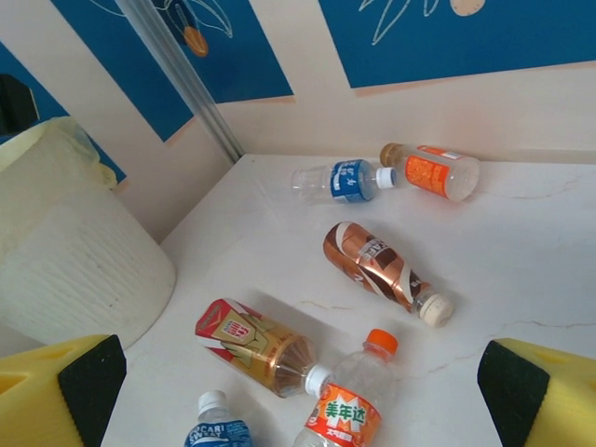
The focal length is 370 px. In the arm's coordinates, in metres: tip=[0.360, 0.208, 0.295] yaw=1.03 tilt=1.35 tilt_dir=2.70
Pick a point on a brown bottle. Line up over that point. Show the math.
Brown bottle: pixel (257, 345)
Spot straight below the gripper: below the picture
Offset right in the picture ≈ -0.145 m
Offset up in the picture ≈ 0.157 m
Picture right, in the arm's axes = (cos(yaw), sin(yaw)) = (cos(1.03), sin(1.03)) = (0.515, 0.857)
Picture up, in the arm's axes = (-sin(yaw), cos(yaw)) = (-0.857, 0.515)
Move = offset right × picture right + offset up × picture up = -0.145 × (0.515, 0.857) + 0.157 × (-0.857, 0.515) = (-0.209, -0.043) m
New position = tip + move = (0.360, 0.208) + (-0.209, -0.043) = (0.151, 0.165) m
Length of the move = √((-0.209)² + (-0.043)²) = 0.213 m
Lined up before moving (within 0.02 m)? 0.213 ≥ 0.02, so no
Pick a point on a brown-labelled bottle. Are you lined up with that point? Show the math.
Brown-labelled bottle: pixel (358, 253)
Spot straight below the gripper: below the picture
Offset right in the picture ≈ -0.026 m
Offset up in the picture ≈ 0.247 m
Picture right, in the arm's axes = (cos(yaw), sin(yaw)) = (cos(1.03), sin(1.03)) = (0.515, 0.857)
Picture up, in the arm's axes = (-sin(yaw), cos(yaw)) = (-0.857, 0.515)
Move = offset right × picture right + offset up × picture up = -0.026 × (0.515, 0.857) + 0.247 × (-0.857, 0.515) = (-0.225, 0.105) m
New position = tip + move = (0.360, 0.208) + (-0.225, 0.105) = (0.135, 0.313) m
Length of the move = √((-0.225)² + 0.105²) = 0.248 m
Lined up (within 0.02 m)? 0.248 ≥ 0.02, so no
